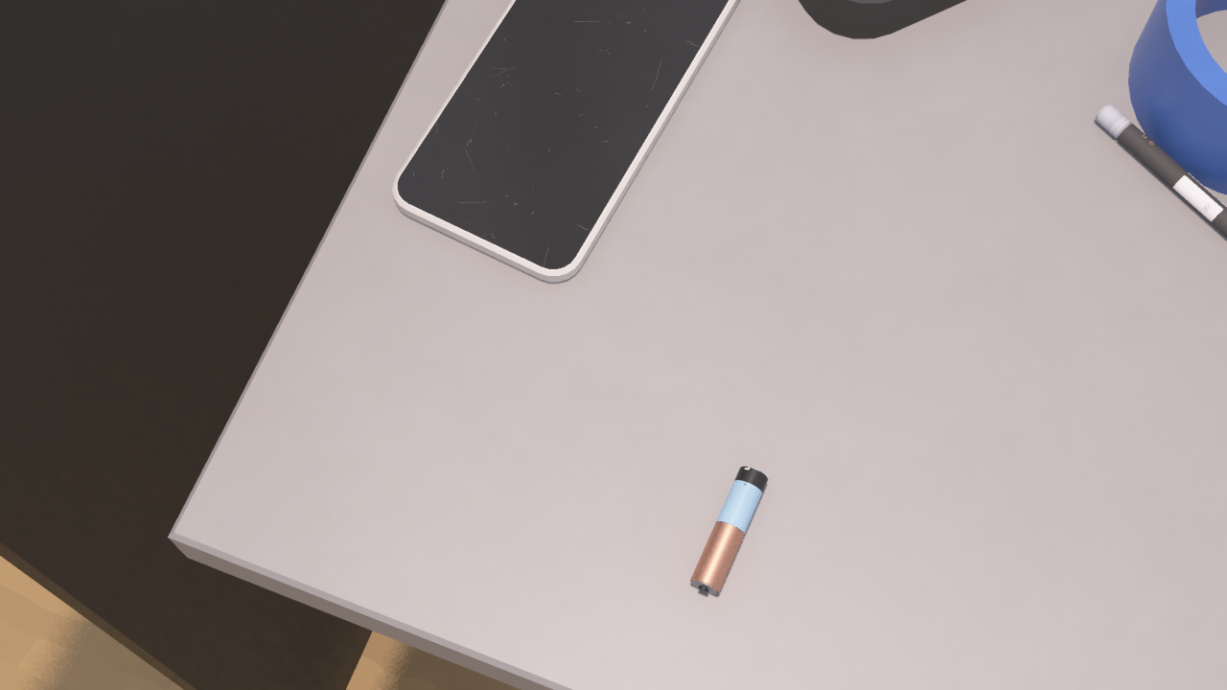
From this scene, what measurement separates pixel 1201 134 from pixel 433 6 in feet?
1.654

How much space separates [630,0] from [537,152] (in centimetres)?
7.6

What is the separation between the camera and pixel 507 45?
61.4 centimetres

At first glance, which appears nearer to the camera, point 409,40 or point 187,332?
point 187,332

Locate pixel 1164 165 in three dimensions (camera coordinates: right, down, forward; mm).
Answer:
(204, -67, 589)

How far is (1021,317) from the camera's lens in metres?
0.575

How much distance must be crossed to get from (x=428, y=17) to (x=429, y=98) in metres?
0.342

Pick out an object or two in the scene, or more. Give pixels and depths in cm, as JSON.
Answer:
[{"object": "battery", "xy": [729, 530], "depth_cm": 53.4}]

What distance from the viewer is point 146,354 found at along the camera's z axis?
2.404ft

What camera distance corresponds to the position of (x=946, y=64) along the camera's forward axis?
0.617 metres

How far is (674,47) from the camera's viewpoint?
0.612 metres

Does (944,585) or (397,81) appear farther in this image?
(397,81)

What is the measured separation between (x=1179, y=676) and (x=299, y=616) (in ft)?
2.333

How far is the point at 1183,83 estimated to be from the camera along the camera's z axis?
565 mm

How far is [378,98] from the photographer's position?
0.907 meters

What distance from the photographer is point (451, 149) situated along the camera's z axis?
596 mm

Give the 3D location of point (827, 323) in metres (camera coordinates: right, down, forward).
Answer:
(0.077, -0.008, 0.575)
